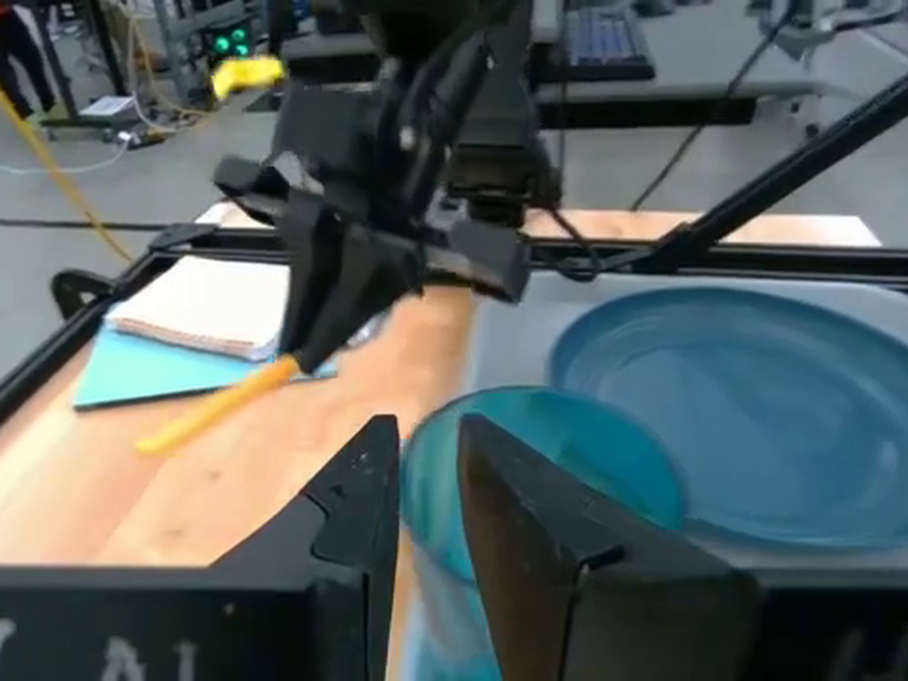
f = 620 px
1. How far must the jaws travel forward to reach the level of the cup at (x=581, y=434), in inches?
Ignoring sideways offset, the cup at (x=581, y=434) is ahead of the fingertips along the tool axis by 3.9 in.
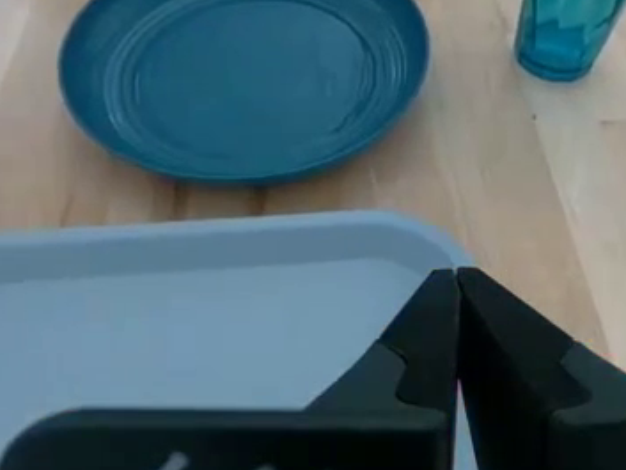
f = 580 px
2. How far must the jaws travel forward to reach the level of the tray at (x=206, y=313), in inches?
Ignoring sideways offset, the tray at (x=206, y=313) is ahead of the fingertips along the tool axis by 6.6 in.
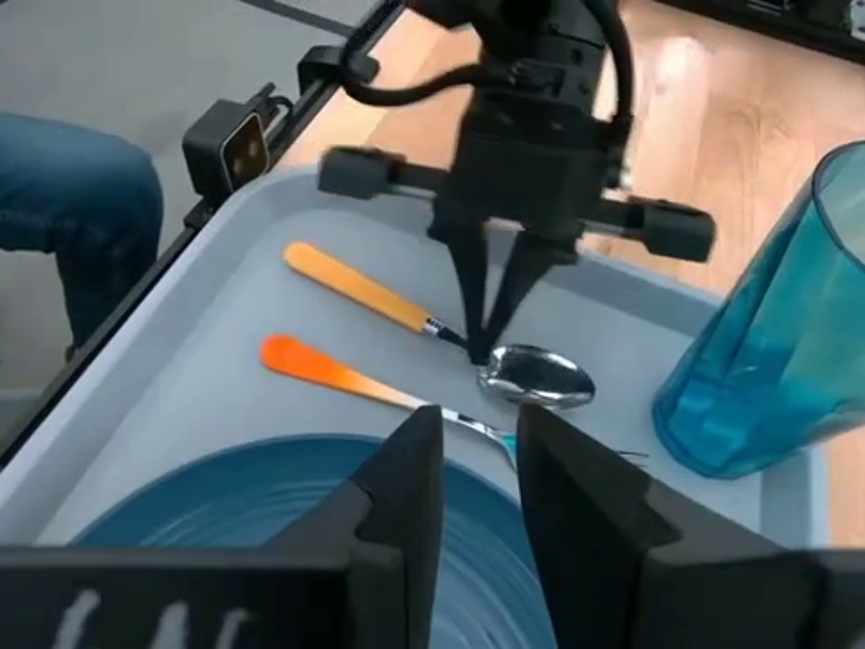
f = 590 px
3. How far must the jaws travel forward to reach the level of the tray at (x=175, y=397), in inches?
Ignoring sideways offset, the tray at (x=175, y=397) is ahead of the fingertips along the tool axis by 6.6 in.
